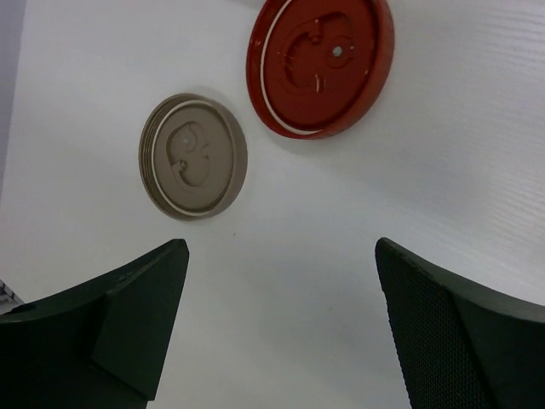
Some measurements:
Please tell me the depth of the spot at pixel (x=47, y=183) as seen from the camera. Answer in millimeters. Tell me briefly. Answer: 437 mm from the camera.
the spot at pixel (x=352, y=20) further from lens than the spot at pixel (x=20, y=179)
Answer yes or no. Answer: No
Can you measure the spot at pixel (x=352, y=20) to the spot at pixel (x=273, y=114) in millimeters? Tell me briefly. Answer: Just about 88 mm.
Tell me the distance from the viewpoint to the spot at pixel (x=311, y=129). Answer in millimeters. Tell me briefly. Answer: The depth is 245 mm.
